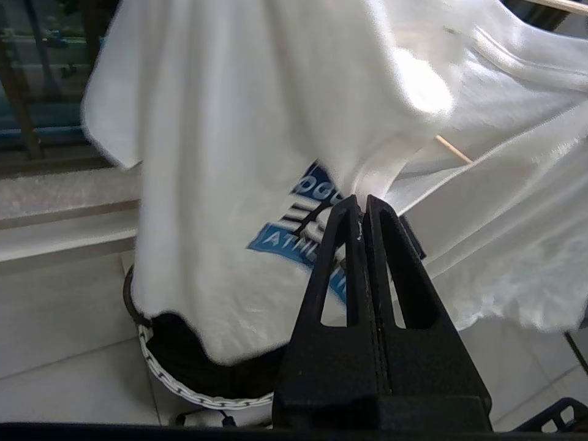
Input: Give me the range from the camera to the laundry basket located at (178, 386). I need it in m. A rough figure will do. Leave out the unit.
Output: 0.73
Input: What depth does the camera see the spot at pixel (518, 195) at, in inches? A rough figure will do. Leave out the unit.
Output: 10
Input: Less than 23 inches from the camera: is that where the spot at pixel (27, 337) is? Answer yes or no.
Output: No
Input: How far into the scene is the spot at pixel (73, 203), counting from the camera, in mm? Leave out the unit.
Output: 928
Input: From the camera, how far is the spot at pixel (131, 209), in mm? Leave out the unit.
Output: 957
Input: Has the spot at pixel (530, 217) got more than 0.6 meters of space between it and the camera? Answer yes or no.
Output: No
